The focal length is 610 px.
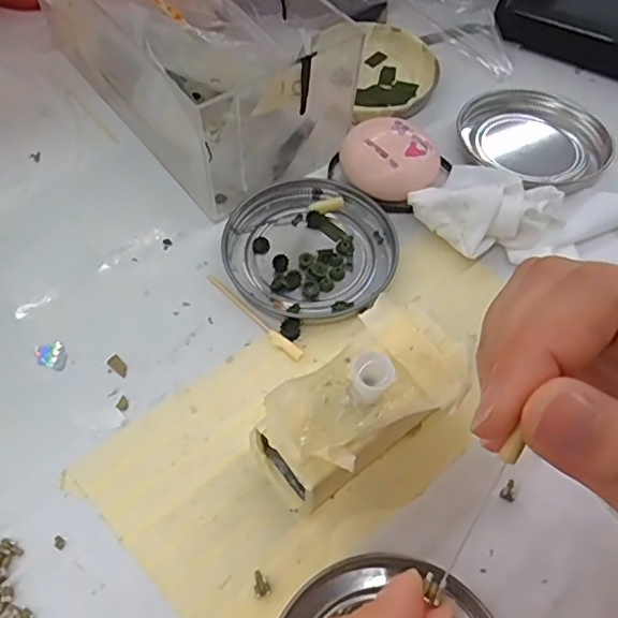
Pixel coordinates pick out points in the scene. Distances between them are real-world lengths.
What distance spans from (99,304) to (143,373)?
4.1cm

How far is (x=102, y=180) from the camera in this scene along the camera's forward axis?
0.31 meters

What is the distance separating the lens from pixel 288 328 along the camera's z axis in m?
0.26

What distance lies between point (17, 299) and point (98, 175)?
8.0 cm

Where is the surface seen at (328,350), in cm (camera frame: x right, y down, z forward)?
(0.9, 1.8, 26.1)

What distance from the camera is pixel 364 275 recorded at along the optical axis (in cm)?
28.2

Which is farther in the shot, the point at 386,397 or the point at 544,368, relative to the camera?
the point at 386,397

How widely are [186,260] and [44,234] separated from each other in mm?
69

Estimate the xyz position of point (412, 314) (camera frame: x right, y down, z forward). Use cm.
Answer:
(4.0, 0.2, 23.4)

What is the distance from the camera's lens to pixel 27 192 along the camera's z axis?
302 mm

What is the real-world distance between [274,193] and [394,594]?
20.8 cm

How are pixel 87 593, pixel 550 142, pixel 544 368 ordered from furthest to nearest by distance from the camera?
pixel 550 142
pixel 87 593
pixel 544 368

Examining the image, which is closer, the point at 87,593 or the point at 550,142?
the point at 87,593

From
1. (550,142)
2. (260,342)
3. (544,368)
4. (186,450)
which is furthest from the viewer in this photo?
(550,142)

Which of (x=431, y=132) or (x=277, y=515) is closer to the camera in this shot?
(x=277, y=515)

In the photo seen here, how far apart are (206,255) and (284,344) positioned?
6.1 cm

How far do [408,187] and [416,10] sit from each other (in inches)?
6.37

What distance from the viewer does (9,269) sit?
0.28 metres

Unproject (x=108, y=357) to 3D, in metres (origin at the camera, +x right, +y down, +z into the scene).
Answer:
(-0.084, 0.021, 0.256)

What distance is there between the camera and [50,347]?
0.845ft

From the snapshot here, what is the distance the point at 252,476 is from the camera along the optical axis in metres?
0.23

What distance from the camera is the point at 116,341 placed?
0.855ft

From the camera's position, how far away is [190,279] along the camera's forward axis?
27.9 centimetres
